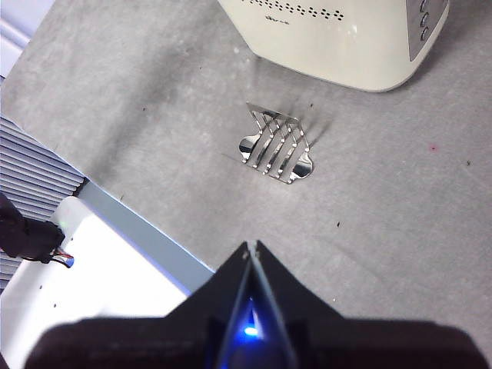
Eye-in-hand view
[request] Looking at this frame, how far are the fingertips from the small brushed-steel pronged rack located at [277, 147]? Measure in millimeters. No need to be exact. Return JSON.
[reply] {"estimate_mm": 356}
